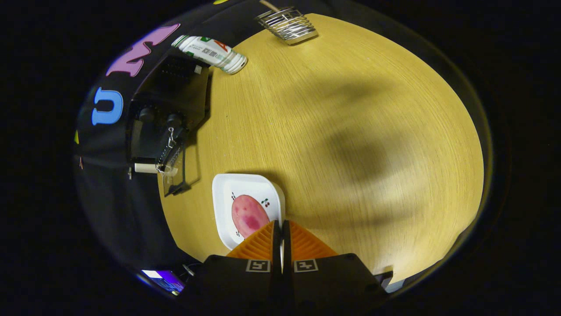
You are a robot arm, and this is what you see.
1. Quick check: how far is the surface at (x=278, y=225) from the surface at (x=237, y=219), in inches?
3.7
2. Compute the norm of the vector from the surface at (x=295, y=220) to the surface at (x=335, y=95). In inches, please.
7.4
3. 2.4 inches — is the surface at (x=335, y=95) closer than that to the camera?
No.
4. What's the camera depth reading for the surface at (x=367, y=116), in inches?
5.0
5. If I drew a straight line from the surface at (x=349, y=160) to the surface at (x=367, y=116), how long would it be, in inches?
2.3
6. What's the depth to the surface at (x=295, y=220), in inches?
7.0
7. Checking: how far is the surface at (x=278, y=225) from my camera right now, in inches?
5.4
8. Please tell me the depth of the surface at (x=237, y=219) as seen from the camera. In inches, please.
7.9
